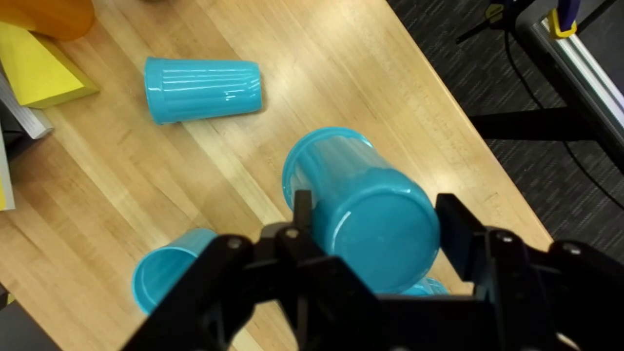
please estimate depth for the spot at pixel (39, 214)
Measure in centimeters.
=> about 45.3 cm
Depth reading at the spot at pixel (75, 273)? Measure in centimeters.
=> about 45.8 cm
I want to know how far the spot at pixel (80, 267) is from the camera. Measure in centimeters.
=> about 45.8 cm
